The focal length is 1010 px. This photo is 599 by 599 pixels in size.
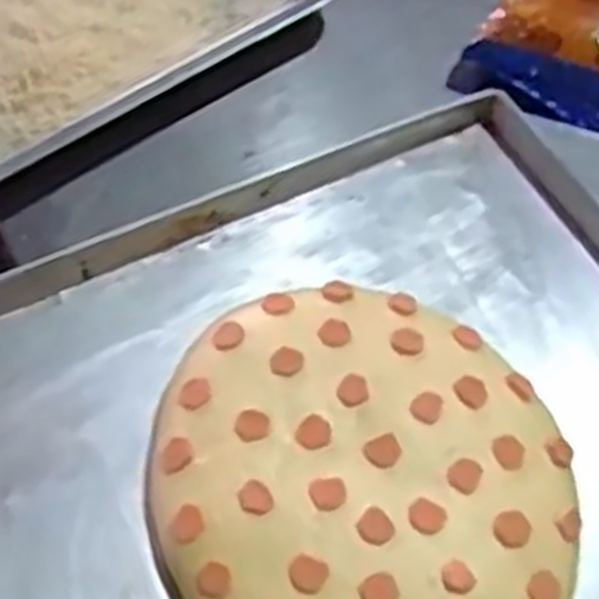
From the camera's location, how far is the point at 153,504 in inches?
21.11

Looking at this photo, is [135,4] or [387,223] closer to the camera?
[387,223]

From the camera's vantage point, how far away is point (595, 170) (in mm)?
706

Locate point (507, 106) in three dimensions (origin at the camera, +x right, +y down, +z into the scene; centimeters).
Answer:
(14.6, -13.6, 71.3)

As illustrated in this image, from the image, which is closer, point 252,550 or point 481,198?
point 252,550

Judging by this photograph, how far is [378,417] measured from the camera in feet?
1.826

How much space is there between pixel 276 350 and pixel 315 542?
0.357 ft

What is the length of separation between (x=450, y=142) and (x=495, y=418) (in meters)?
0.226

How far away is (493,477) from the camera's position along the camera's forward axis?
54.8 cm

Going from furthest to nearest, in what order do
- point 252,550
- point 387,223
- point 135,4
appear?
point 135,4 > point 387,223 > point 252,550

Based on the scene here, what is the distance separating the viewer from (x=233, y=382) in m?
0.565

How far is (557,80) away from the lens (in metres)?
0.732

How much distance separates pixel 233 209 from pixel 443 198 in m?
0.145

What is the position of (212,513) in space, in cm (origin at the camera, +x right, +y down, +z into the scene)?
(-4.5, 10.9, 52.8)

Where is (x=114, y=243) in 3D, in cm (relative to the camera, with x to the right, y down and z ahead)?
(-11.5, -3.5, 61.8)

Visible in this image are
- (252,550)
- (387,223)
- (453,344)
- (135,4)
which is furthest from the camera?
(135,4)

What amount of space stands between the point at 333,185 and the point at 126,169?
14.4 centimetres

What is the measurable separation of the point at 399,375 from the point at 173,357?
13.5cm

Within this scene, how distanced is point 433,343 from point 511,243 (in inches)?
4.60

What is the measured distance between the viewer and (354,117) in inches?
28.55

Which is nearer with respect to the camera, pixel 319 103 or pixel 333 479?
pixel 333 479

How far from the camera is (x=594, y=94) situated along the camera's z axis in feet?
2.394

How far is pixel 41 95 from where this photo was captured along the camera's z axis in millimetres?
694
